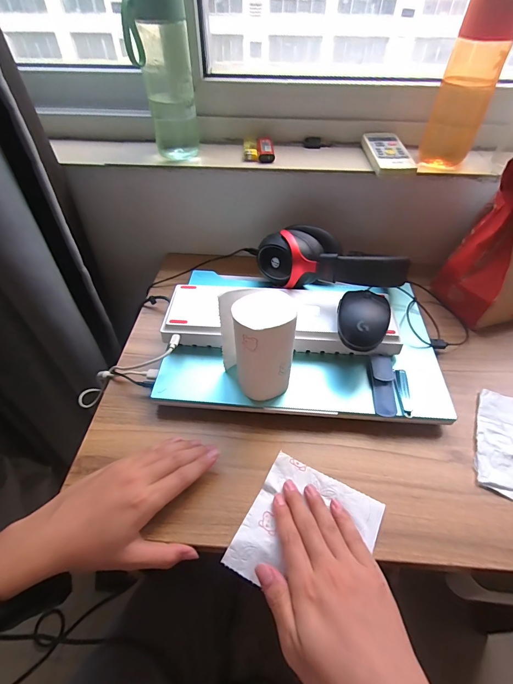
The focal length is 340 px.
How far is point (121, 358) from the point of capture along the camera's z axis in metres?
0.474

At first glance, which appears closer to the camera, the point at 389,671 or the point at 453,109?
the point at 389,671

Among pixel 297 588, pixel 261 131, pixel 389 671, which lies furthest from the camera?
pixel 261 131

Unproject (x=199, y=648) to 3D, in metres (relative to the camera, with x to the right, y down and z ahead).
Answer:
(-0.077, 0.411, 0.455)

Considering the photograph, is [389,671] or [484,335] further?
[484,335]

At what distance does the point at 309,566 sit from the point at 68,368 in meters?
0.567

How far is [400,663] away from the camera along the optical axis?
9.19 inches

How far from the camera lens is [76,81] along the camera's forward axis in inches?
22.17

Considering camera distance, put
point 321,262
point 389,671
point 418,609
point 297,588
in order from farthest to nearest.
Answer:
point 418,609 > point 321,262 > point 297,588 > point 389,671

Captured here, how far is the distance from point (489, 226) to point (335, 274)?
0.766 feet

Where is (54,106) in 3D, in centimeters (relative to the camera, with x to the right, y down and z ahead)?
(-31.9, -37.1, 53.4)

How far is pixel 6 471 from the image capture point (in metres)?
0.926

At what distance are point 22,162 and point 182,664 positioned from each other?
68.6 cm

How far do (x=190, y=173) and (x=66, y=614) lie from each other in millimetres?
1069

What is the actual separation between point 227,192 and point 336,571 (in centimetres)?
54.0

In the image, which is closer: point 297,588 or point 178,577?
point 297,588

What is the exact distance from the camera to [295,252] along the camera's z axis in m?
0.462

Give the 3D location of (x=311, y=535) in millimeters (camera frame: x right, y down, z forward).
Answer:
(50, 177, 311)

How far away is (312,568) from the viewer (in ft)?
0.945

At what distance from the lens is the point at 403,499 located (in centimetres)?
35.0

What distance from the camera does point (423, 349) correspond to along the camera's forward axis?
45.6 centimetres

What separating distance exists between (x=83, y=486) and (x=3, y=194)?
377mm

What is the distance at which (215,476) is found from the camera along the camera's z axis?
0.365 meters
